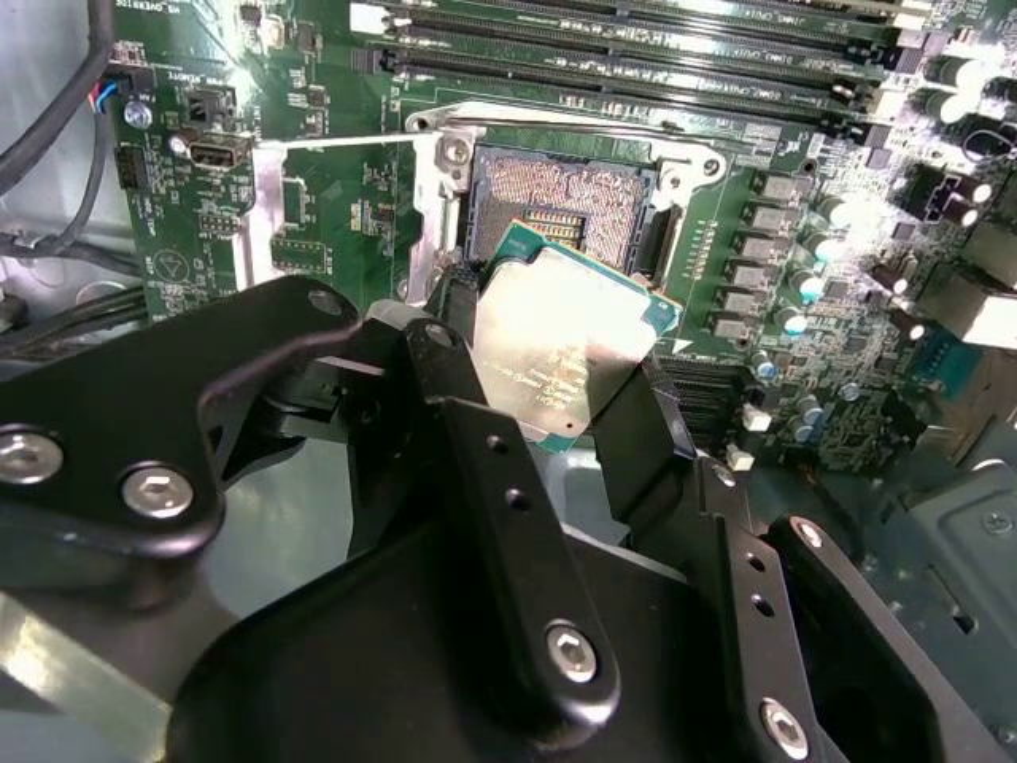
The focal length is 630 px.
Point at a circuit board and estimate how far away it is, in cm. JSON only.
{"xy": [823, 104], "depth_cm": 19.0}
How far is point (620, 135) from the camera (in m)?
0.197
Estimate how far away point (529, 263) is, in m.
0.142
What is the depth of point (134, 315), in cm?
24.2
